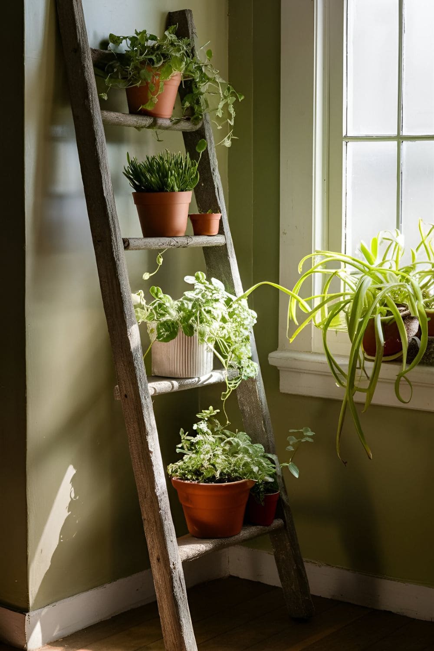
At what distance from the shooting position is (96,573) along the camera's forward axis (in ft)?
8.27

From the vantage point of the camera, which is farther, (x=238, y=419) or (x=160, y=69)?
(x=238, y=419)

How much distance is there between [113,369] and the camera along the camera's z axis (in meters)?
2.54

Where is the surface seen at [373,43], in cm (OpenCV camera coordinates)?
(51, -91, 260)

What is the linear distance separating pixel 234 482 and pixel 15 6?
1.46 metres

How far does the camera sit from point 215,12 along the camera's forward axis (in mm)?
2789

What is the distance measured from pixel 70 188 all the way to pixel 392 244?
3.46ft

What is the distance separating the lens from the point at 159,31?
8.48ft

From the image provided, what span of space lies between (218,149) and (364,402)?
1018mm

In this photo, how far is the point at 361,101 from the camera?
2645 millimetres

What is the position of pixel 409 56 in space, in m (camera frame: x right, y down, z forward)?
(0.61, -0.85, 2.54)

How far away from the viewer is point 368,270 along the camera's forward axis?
7.95 feet

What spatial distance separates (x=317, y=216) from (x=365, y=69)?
0.50 meters

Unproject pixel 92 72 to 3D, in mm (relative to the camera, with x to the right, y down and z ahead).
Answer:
(-343, -699, 2223)

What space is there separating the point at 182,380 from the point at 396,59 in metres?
1.23

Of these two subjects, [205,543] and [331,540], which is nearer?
[205,543]

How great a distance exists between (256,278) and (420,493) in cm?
91

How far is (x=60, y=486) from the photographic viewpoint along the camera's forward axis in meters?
2.40

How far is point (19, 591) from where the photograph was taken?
2354 mm

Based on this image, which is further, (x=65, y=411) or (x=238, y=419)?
(x=238, y=419)

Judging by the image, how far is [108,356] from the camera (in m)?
2.52
